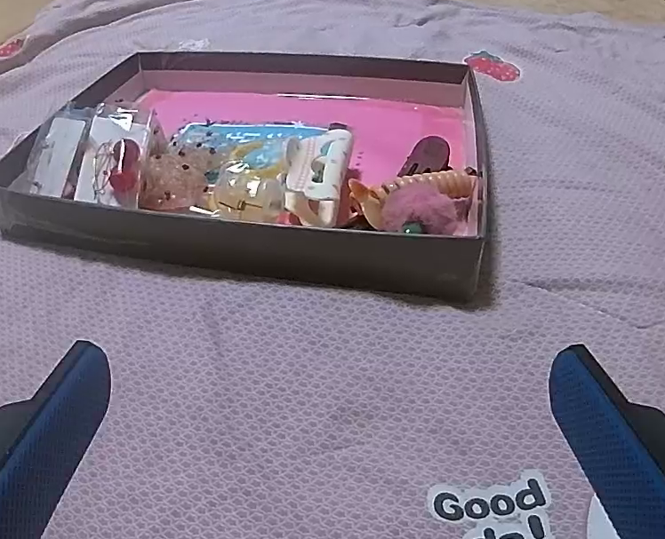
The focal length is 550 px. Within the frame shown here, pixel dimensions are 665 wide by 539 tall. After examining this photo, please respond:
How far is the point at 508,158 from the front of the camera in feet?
1.195

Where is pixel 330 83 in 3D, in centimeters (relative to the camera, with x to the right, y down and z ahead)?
(-0.2, -15.7, 44.3)

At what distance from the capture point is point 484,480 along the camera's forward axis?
0.201m

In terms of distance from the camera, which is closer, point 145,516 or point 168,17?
point 145,516

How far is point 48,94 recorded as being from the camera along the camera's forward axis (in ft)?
1.503

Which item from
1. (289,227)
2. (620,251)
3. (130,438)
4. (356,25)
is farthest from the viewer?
(356,25)

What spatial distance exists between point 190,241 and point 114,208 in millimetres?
47

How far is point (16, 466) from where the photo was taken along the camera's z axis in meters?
0.069

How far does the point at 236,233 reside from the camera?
0.270 meters

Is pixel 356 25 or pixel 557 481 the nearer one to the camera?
pixel 557 481

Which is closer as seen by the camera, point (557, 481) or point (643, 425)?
point (643, 425)

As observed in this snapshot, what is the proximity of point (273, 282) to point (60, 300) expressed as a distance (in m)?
0.119

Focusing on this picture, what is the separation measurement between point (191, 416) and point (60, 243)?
154 millimetres

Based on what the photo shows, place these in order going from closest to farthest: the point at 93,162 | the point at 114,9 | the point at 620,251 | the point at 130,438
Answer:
the point at 130,438, the point at 620,251, the point at 93,162, the point at 114,9

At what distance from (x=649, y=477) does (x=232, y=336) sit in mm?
210

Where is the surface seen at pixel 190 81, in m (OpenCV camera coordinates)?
(-0.130, -0.169, 0.464)

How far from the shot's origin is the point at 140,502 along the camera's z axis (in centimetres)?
19.5

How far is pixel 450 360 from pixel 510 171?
0.166 m

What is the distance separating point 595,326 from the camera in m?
0.248

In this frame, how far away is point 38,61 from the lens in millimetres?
547

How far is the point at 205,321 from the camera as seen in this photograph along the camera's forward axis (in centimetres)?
26.3

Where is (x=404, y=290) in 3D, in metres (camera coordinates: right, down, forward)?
(0.037, 0.011, 0.277)

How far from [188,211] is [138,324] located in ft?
0.275
